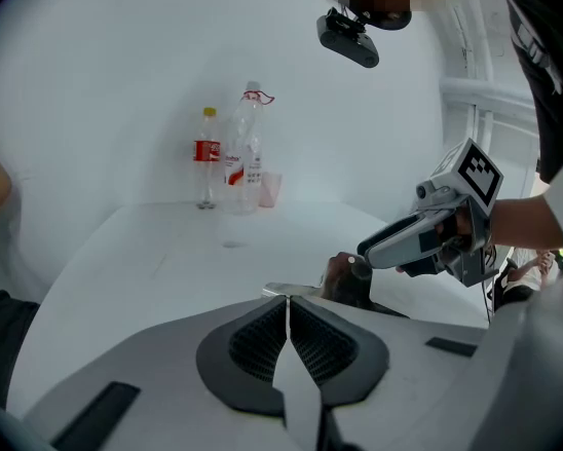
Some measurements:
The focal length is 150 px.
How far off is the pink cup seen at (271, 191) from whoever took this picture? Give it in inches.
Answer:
approximately 17.8 inches
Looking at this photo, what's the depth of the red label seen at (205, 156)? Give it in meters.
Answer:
approximately 0.323 meters
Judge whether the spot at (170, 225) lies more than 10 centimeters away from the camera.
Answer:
yes
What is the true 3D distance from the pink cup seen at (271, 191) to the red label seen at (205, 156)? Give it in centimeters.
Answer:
approximately 20.4 centimeters
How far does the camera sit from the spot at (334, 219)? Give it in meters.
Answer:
approximately 0.469 meters
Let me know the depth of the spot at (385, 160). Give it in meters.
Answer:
approximately 0.720 meters
